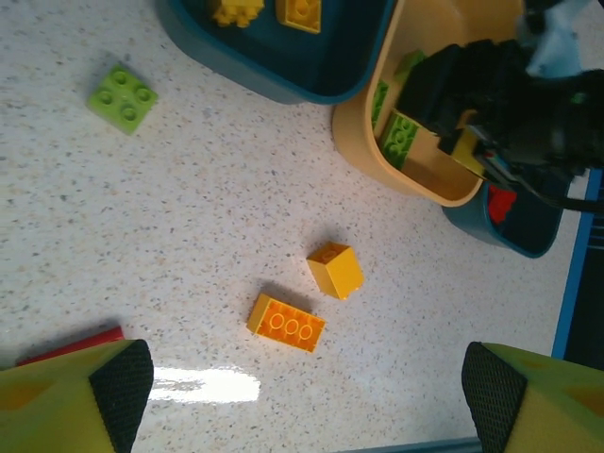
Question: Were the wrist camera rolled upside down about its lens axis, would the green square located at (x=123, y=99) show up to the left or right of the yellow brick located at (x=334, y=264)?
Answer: right

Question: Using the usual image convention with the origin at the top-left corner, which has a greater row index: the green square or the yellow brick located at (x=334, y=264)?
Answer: the yellow brick

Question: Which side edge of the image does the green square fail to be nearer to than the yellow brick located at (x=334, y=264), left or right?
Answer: right

